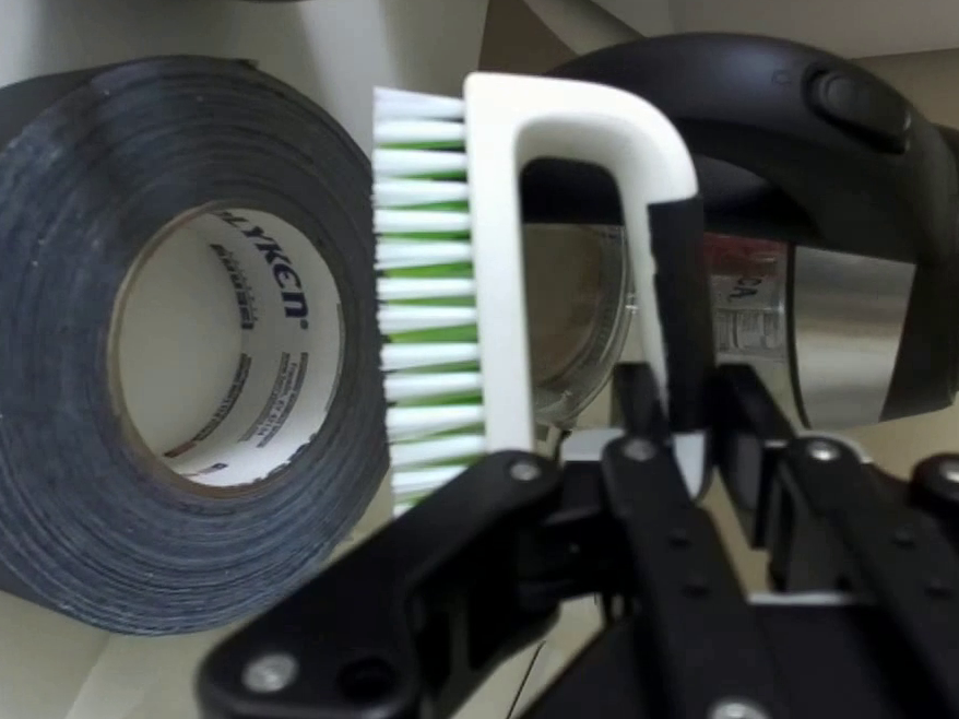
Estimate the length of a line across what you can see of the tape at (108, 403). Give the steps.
Physical size ≈ 13.2 cm
Opposite edges: (87, 71), (120, 631)
Size in the image = √((120 − 87)² + (631 − 71)²) = 561 px
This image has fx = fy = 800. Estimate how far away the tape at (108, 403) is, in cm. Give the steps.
Distance from the camera = focal length × physical size ÷ size in the image = 800 × 13.2 ÷ 561 = 18.8 cm
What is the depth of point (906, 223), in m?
0.248
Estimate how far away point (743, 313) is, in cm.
28.8
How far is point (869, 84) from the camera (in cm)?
22.8
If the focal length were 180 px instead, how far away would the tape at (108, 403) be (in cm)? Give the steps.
Distance from the camera = focal length × physical size ÷ size in the image = 180 × 13.2 ÷ 561 = 4.2 cm
